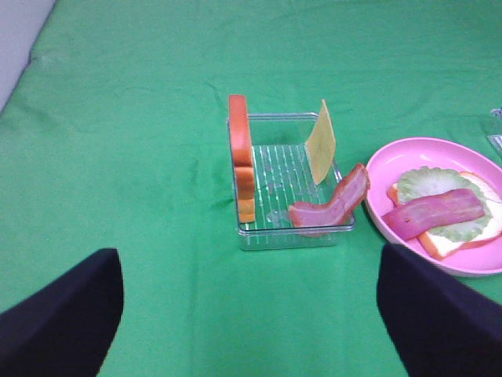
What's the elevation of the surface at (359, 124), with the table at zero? 0 mm
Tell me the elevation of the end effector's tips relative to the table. 289 mm
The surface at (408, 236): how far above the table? 19 mm
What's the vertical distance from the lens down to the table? 401 mm
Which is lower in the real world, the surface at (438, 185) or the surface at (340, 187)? The surface at (438, 185)
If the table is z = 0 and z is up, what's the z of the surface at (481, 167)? 23 mm
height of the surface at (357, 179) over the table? 80 mm
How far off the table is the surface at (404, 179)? 29 mm
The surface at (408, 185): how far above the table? 29 mm
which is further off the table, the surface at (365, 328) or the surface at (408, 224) The surface at (408, 224)
